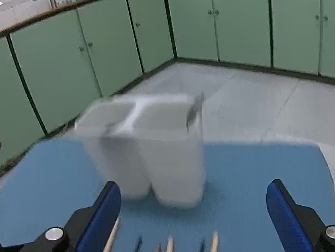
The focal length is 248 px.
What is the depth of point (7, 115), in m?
1.152
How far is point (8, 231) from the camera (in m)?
0.281
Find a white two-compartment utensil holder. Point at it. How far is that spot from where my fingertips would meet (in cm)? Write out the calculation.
Where the fingertips would meet: at (195, 186), depth ~ 12.9 cm
White two-compartment utensil holder: at (152, 146), depth ~ 25.2 cm
Forward = object depth - fingertip depth = 25.2 - 12.9 = 12.3 cm
Right of the fingertips ~ -4.3 cm
Down from the fingertips ~ -0.7 cm
Straight-line distance = sqrt(forward**2 + right**2 + down**2) = sqrt(12.3**2 + (-4.3)**2 + (-0.7)**2) = 13.0 cm
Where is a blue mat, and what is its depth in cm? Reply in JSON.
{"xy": [257, 206], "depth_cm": 29.5}
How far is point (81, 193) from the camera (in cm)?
35.0
